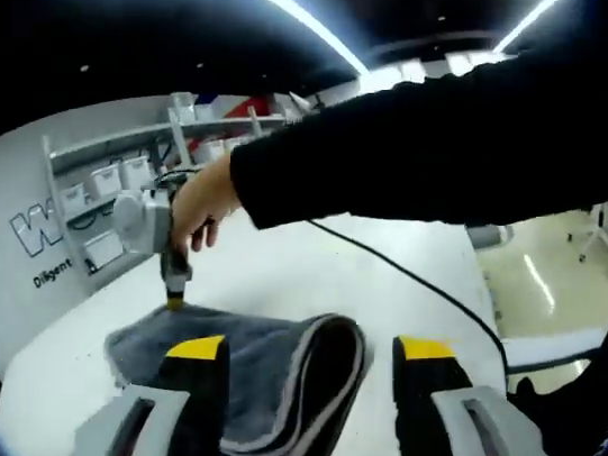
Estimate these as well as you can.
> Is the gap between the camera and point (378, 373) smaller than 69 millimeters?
No.
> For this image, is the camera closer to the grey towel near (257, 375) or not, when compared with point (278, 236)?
Yes.
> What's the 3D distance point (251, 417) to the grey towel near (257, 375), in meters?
0.035 meters.
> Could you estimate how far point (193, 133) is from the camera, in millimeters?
2844 millimeters.
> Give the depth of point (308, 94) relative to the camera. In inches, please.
221.2 inches.
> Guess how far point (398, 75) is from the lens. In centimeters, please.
452.1 centimeters.
